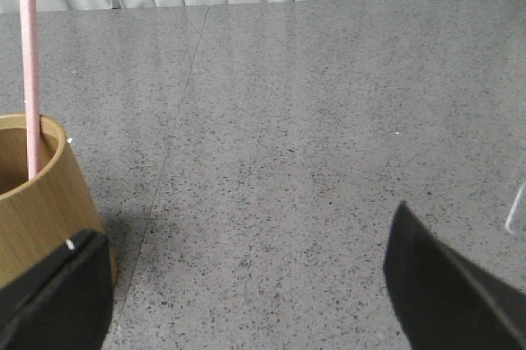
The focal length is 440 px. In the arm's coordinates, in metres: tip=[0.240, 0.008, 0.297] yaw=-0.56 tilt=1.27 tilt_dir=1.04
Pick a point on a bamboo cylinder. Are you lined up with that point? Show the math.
Bamboo cylinder: at (10, 219)
Spot straight below the gripper: below the image
Offset right in the image ≈ -0.130 m
Offset up in the image ≈ 0.085 m
Image right, in the arm's axes = (cos(yaw), sin(yaw)) = (cos(-0.56), sin(-0.56)) = (0.847, -0.531)
Image up, in the arm's axes = (-sin(yaw), cos(yaw)) = (0.531, 0.847)
Move = offset right × image right + offset up × image up = -0.130 × (0.847, -0.531) + 0.085 × (0.531, 0.847) = (-0.065, 0.141) m
Goal = tip + move = (0.240, 0.008) + (-0.065, 0.141) = (0.175, 0.149) m
Length of the move = √((-0.065)² + 0.141²) = 0.155 m
Lined up (within 0.02 m)? 0.155 ≥ 0.02, so no
